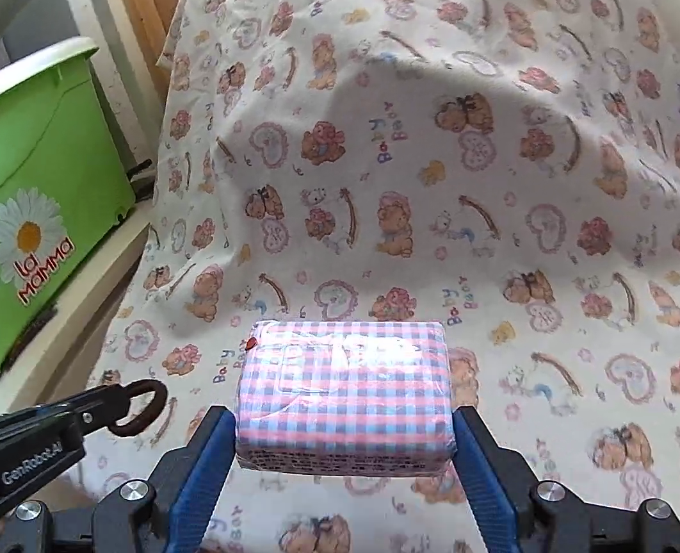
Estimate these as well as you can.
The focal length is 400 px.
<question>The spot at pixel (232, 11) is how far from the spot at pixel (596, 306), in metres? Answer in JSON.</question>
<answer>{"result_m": 0.408}</answer>
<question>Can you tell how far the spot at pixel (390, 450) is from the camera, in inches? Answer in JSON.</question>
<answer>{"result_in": 4.2}</answer>
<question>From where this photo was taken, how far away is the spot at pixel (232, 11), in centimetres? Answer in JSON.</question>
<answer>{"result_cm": 31.4}</answer>
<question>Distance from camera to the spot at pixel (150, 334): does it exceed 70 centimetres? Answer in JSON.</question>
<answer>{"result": false}</answer>
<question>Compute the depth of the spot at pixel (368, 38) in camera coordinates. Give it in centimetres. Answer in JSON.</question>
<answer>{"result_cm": 23.2}</answer>
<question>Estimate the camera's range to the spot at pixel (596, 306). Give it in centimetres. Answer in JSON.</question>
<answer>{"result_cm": 23.2}</answer>
